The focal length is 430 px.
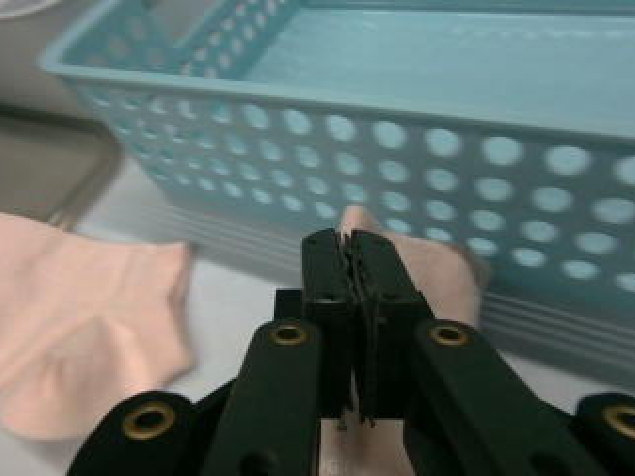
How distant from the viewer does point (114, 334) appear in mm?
179

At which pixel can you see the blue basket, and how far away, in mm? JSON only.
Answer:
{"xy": [483, 149], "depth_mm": 114}

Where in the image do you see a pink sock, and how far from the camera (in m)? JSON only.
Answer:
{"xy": [36, 306], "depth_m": 0.198}

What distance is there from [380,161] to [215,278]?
0.311 feet

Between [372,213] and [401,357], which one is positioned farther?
[372,213]

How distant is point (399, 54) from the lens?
0.259 metres

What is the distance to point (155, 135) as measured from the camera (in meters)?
0.177

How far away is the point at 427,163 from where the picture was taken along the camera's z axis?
0.127 metres

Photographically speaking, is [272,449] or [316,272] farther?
[316,272]

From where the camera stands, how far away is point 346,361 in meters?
0.079

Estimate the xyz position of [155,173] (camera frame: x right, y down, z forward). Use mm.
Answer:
(-79, -32, 209)

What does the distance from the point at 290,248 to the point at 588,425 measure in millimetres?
145

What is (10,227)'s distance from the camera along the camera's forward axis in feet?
0.709

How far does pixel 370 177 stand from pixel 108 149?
0.187 metres

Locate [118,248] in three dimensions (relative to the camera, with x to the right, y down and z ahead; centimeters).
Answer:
(-9.9, 0.5, 21.1)

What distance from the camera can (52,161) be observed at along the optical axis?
26.4cm

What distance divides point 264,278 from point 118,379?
7.0 centimetres

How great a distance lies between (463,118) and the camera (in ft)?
0.348

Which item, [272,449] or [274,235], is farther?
[274,235]
